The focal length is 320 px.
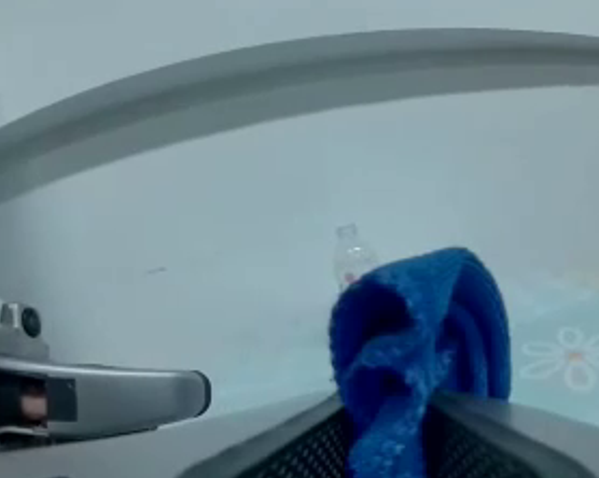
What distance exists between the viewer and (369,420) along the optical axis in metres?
0.085

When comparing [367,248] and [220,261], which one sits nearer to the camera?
[367,248]

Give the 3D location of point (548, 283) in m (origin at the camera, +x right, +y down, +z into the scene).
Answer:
(0.515, 0.102, 0.550)

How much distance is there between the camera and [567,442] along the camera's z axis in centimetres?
5.0

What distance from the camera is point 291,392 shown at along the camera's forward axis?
0.519 meters

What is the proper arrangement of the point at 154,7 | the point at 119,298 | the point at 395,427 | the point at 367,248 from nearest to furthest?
the point at 395,427 → the point at 367,248 → the point at 154,7 → the point at 119,298

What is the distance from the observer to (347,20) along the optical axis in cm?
76.9

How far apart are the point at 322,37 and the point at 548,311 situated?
83.1 cm

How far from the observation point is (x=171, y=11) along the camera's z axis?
75.9 centimetres

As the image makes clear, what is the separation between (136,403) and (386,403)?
0.126 m

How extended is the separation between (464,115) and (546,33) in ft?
1.463

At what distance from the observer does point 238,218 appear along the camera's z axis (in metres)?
0.942

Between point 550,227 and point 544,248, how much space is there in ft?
0.290

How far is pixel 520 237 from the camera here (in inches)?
37.84

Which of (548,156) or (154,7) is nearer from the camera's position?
(154,7)

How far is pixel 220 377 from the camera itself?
2.189 ft

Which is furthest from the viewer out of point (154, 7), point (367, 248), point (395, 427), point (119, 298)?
point (119, 298)

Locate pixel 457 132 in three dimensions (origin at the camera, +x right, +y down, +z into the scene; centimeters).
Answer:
(50.5, -35.4, 94.1)

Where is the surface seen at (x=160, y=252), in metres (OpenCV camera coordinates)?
(-0.396, 0.041, 0.943)

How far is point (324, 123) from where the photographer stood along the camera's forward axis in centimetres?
93.1

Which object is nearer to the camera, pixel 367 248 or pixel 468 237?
pixel 367 248

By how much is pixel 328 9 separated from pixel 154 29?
1.506 ft

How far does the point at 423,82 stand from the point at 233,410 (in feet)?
3.347
